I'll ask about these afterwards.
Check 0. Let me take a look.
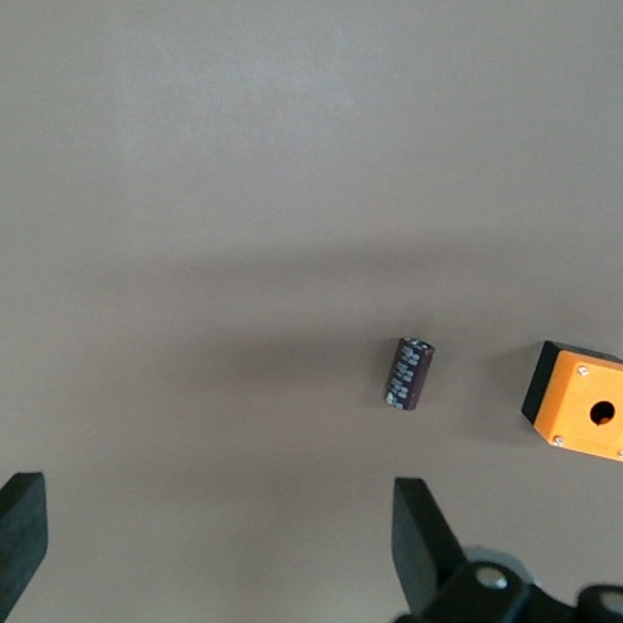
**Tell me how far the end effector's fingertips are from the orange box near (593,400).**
43.7 centimetres

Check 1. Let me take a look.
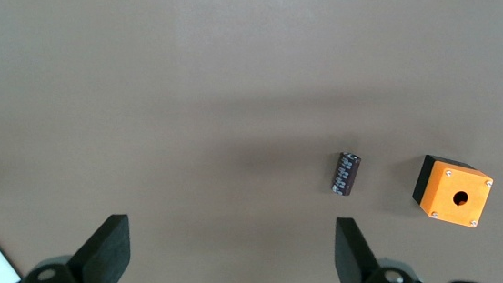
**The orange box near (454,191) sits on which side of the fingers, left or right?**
right

